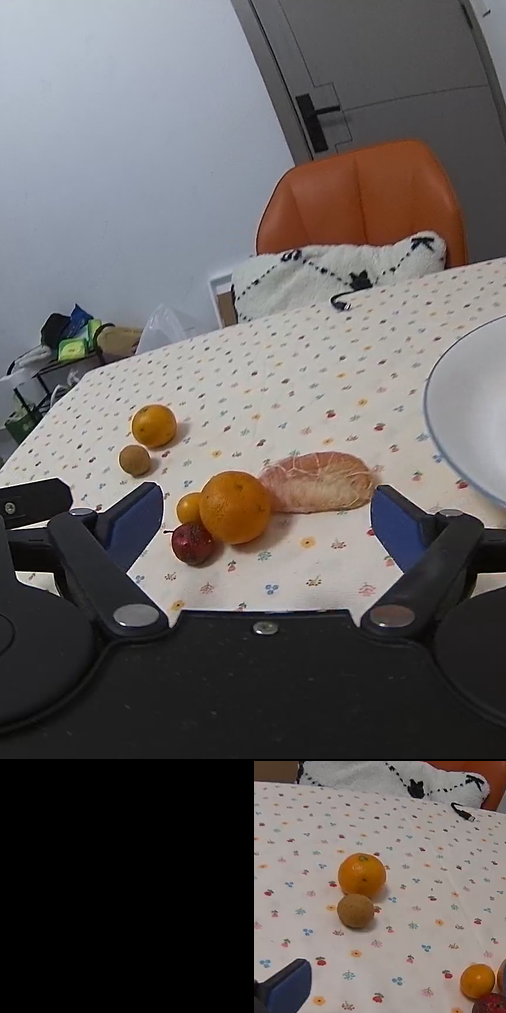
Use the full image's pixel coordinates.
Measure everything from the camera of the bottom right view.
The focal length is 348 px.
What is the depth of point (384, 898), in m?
0.282
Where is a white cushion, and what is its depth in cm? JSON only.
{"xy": [385, 771], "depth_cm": 75.9}
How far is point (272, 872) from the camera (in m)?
0.273
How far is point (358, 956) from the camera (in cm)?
22.4
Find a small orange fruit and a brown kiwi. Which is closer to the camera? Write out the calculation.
Small orange fruit: at (476, 981), depth ~ 20.7 cm
Brown kiwi: at (356, 911), depth ~ 23.6 cm
Depths: 20.7 < 23.6
Closer to the camera: small orange fruit
